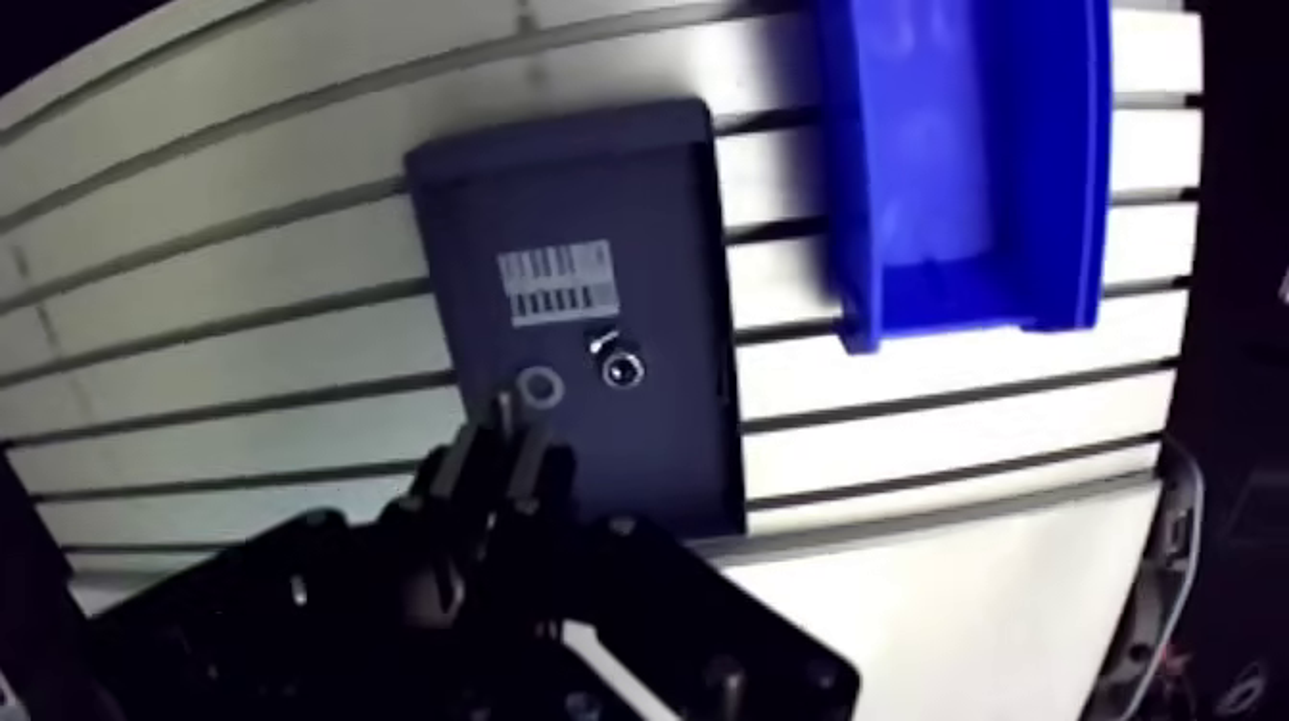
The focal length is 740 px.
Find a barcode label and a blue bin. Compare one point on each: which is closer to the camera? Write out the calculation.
Barcode label: at (557, 277), depth ≈ 32.7 cm
Blue bin: at (969, 98), depth ≈ 28.6 cm
Comparison: 28.6 < 32.7
Closer: blue bin
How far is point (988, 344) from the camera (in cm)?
34.3
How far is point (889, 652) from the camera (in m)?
0.43
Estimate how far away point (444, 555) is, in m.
0.13
